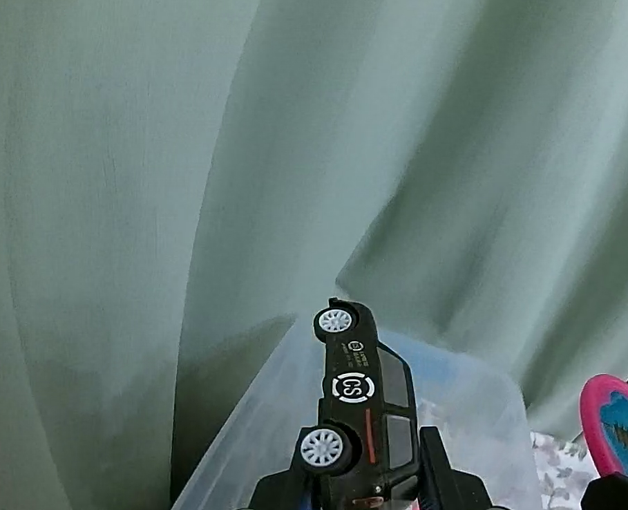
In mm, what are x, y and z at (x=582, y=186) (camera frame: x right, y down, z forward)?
(271, -82, 373)

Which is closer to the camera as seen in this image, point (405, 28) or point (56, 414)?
point (56, 414)

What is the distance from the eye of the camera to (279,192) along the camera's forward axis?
384 mm

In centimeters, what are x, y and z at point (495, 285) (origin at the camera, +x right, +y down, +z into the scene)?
(19.2, 2.9, 42.6)

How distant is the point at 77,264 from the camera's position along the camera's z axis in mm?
204

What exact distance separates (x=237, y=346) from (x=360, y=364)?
0.359m

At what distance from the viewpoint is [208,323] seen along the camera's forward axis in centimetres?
44.2

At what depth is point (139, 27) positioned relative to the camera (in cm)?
17.2

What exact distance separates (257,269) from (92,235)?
22.0cm

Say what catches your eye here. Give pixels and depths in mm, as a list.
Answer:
- black toy car (362, 416): 99 mm

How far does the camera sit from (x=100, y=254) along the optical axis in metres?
0.217

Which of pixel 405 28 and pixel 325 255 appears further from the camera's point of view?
pixel 325 255

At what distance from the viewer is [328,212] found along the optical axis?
40.5cm

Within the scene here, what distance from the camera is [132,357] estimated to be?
0.278 meters

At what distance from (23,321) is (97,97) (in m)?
0.113

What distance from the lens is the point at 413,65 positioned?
364 millimetres

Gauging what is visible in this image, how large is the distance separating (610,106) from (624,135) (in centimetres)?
5.6

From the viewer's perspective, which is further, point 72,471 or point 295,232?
point 295,232
